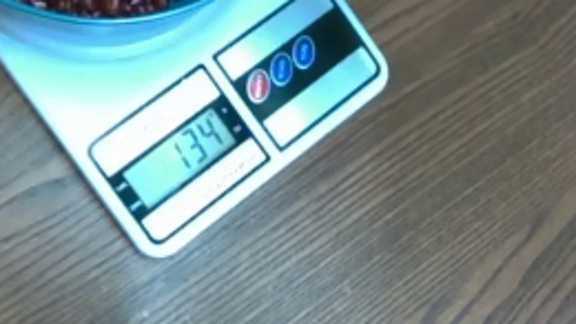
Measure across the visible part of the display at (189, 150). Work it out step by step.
Actual size ≈ 5.0 cm
Opposite edges: (136, 190), (223, 125)
Size in pixels = sqrt((223 - 136)^2 + (190 - 125)^2) = 109 px
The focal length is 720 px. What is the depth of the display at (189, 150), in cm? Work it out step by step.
Depth = focal length * actual size / size in pixels = 720 * 5.0 / 109 = 33.0 cm
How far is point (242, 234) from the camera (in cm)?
34.5
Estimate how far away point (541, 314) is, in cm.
35.8
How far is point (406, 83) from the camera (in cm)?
37.2
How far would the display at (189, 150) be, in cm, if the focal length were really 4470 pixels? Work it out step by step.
Depth = focal length * actual size / size in pixels = 4470 * 5.0 / 109 = 205.0 cm
